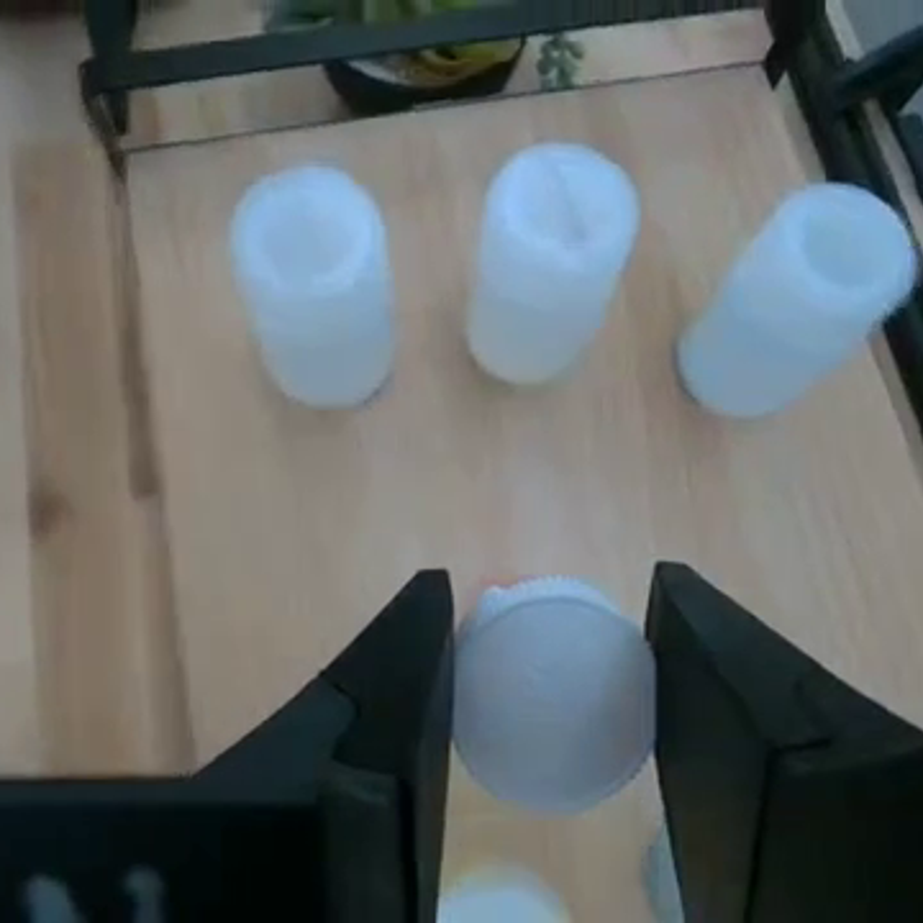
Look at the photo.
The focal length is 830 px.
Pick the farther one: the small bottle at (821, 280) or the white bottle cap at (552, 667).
small bottle
